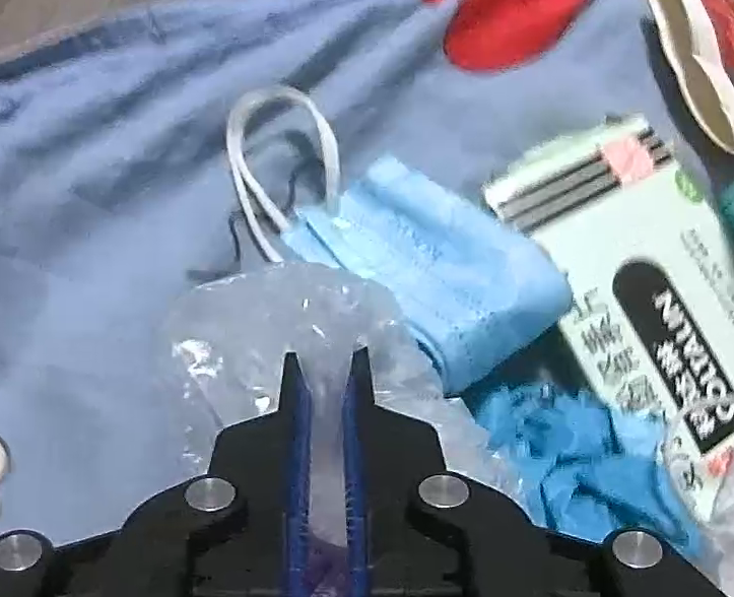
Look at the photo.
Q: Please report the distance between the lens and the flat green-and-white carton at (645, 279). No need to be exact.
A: 18 centimetres
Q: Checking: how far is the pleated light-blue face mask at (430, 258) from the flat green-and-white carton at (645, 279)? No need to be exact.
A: 7 centimetres
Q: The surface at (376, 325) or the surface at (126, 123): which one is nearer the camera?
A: the surface at (376, 325)
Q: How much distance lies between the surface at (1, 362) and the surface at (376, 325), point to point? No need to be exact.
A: 12 centimetres
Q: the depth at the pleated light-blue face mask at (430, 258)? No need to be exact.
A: 17 centimetres
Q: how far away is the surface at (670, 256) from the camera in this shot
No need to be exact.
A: 18 centimetres
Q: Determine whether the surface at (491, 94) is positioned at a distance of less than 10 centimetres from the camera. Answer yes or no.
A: no
